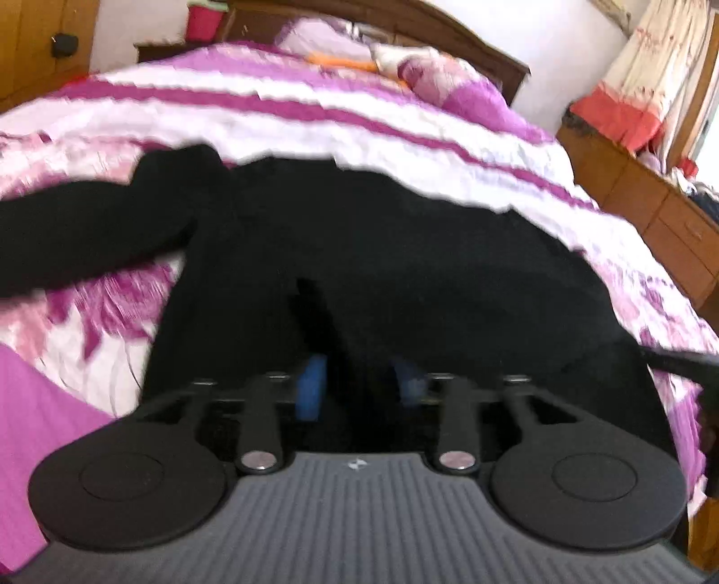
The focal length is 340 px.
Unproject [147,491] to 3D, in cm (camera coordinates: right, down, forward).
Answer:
(-3.9, 3.8, 4.3)

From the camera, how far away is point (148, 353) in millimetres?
131

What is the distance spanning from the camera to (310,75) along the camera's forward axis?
1.040m

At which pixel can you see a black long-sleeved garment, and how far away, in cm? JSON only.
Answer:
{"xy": [382, 252], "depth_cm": 25.5}

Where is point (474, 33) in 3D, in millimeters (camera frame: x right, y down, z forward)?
(740, -1598, 1633)

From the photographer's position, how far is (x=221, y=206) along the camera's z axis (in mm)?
228

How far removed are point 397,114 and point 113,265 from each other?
0.711m

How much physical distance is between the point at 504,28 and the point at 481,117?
1.434 m

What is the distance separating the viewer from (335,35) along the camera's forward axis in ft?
4.974

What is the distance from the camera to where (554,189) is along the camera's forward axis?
681 millimetres

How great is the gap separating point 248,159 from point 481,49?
215.2 centimetres

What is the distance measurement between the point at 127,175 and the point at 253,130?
19.4 centimetres

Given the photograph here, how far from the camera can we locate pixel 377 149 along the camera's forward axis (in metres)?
0.435

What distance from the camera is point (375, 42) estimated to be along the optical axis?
1.643 m

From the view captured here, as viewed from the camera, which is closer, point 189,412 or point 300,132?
point 189,412

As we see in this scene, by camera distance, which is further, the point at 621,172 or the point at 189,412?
the point at 621,172

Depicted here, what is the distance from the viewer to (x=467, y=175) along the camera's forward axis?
473 mm

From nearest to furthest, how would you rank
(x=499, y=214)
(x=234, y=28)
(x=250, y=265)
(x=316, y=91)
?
(x=250, y=265) < (x=499, y=214) < (x=316, y=91) < (x=234, y=28)
